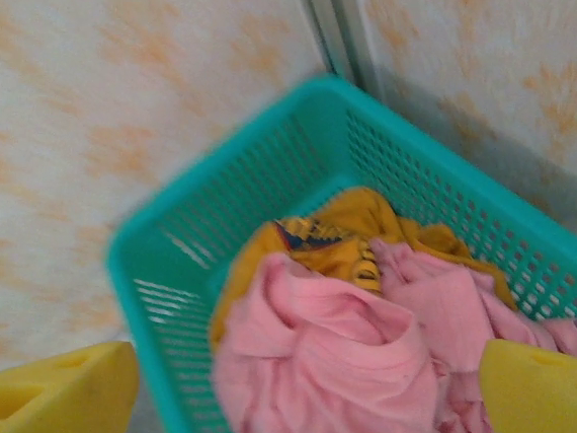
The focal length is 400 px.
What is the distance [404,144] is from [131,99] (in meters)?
0.208

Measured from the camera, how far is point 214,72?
0.321 m

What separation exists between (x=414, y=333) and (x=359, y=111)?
0.185 m

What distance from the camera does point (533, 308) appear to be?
0.860ft

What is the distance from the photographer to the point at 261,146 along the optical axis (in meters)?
0.365

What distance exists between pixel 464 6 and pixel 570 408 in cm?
22.7

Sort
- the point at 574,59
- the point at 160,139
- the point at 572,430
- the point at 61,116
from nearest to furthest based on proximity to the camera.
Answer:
the point at 572,430
the point at 574,59
the point at 61,116
the point at 160,139

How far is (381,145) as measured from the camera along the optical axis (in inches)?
12.77

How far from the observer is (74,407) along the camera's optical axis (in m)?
0.072

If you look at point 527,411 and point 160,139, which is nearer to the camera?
point 527,411

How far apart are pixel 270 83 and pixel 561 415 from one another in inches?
13.22

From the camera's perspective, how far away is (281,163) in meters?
0.386

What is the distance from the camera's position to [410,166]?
0.994 feet

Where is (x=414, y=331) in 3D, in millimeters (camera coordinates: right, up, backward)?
(72, -66, -225)

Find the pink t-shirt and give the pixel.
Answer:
(322,366)

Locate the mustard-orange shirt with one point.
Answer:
(327, 223)

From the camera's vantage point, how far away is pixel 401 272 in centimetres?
28.4

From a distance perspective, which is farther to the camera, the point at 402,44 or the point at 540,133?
the point at 402,44

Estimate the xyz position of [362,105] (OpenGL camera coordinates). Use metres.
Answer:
(0.061, 0.091, -0.322)
